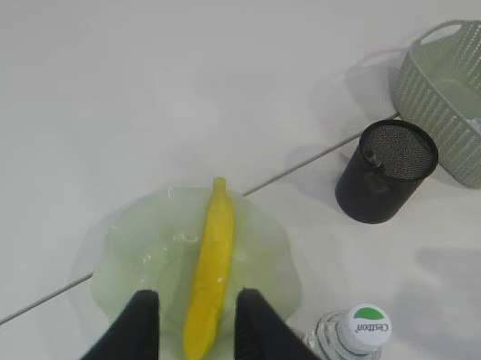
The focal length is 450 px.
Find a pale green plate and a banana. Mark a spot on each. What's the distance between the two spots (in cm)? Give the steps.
Pale green plate: pixel (261, 237), depth: about 51.6 cm
Banana: pixel (207, 270), depth: about 49.7 cm
Gap across the image: about 7.3 cm
Depth gap = 51.6 - 49.7 = 1.9 cm
Total distance = sqrt(gap across the image^2 + depth gap^2) = sqrt(7.3^2 + 1.9^2) = 7.5 cm
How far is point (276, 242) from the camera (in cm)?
50.6
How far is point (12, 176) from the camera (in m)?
0.60
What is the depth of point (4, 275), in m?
0.54
